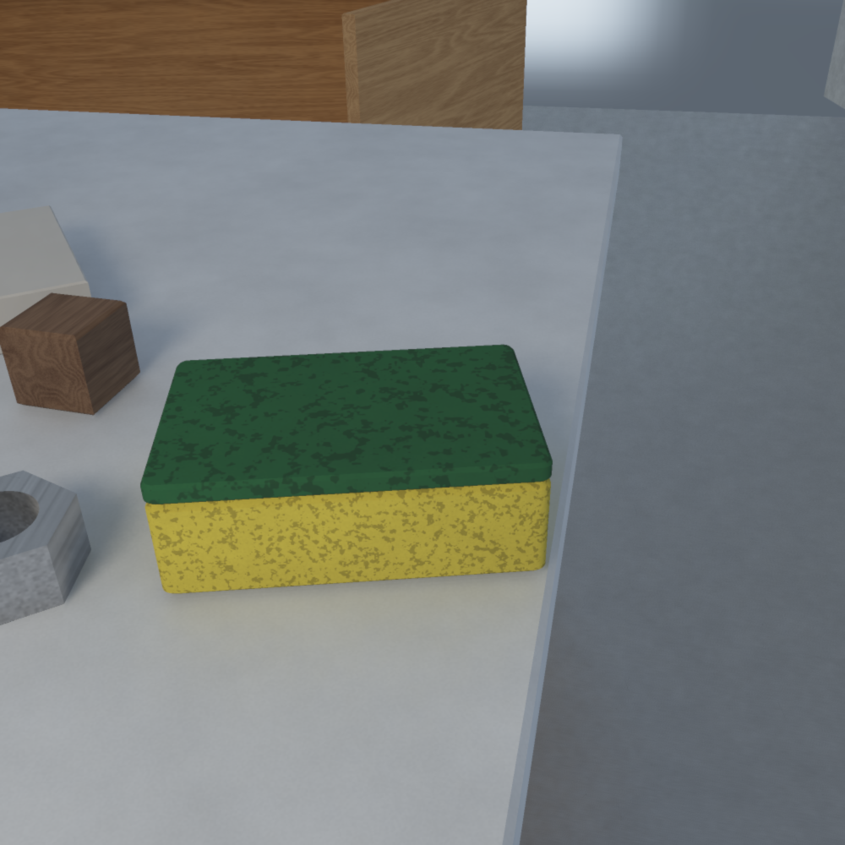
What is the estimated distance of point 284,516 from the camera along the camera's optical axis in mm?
236

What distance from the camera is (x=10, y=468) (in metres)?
0.301

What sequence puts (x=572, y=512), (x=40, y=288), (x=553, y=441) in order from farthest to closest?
(x=572, y=512), (x=40, y=288), (x=553, y=441)

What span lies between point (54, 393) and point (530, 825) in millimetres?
1046

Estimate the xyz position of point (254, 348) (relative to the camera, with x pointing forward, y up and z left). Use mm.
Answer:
(371, 30, 67)

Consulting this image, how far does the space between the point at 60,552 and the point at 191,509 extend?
0.041 metres

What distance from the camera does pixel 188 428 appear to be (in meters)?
0.251

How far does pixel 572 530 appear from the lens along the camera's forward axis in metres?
1.696

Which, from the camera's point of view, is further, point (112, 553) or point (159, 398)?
point (159, 398)

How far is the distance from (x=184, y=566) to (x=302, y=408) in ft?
0.175

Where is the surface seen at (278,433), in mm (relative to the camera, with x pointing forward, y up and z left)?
(248, -3, 39)

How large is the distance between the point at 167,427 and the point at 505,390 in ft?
0.312

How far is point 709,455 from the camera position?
1894 mm

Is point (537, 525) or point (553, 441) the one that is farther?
point (553, 441)

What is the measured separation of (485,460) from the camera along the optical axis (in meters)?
0.236

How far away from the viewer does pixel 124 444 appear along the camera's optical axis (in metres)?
0.312

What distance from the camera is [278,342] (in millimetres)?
375
